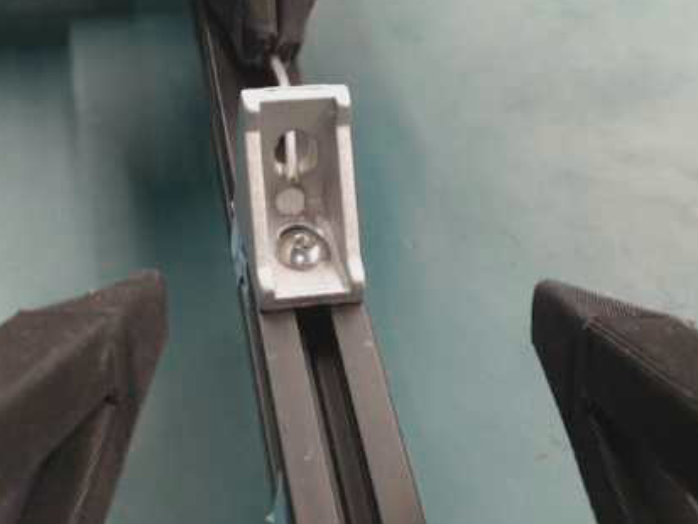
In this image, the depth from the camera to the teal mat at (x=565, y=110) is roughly 29 cm.
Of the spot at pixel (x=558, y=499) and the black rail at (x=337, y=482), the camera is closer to the black rail at (x=337, y=482).
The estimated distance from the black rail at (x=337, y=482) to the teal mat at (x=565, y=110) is 16 cm.
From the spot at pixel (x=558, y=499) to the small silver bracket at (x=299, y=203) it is 7 cm.
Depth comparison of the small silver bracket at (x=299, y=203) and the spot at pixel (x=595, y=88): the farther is the spot at pixel (x=595, y=88).
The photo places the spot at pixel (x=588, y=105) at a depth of 29 cm.
